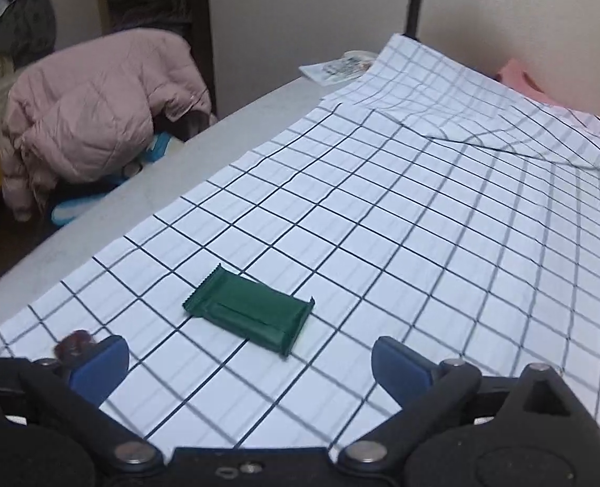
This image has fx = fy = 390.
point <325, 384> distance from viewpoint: 0.262 m
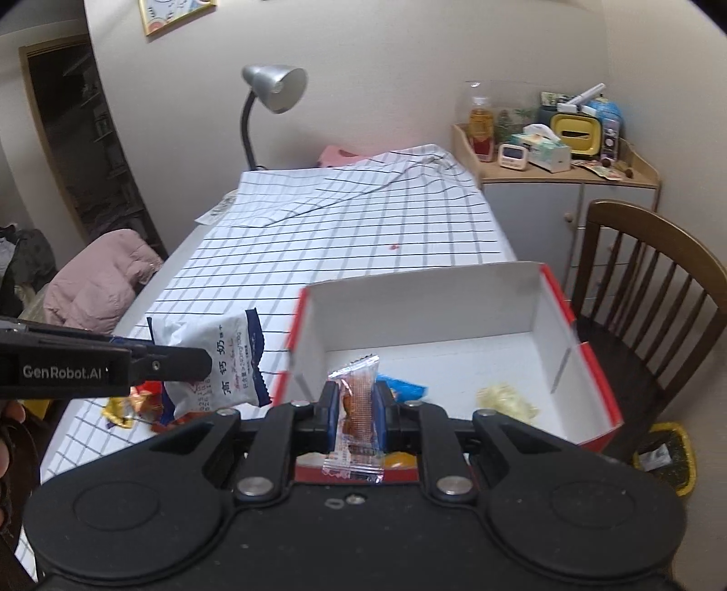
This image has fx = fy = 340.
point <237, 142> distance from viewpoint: 1.046 m
